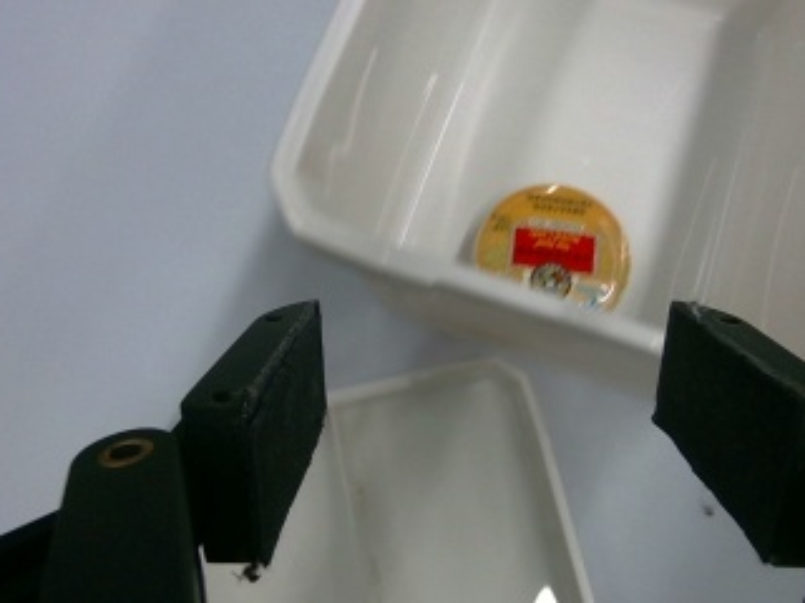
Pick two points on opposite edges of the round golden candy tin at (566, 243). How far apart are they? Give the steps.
Physical size: about 6.5 cm
Edges: (491, 213), (627, 267)
Size in pixels = sqrt((627 - 491)^2 + (267 - 213)^2) = 146 px
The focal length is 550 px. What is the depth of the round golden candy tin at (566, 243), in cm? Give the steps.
Distance = focal length * physical size / size in pixels = 550 * 6.5 / 146 = 24.5 cm
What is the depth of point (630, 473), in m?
0.252
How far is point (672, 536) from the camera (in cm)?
24.7
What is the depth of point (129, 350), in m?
0.268
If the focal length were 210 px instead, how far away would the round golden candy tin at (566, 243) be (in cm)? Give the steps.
Distance = focal length * physical size / size in pixels = 210 * 6.5 / 146 = 9.3 cm
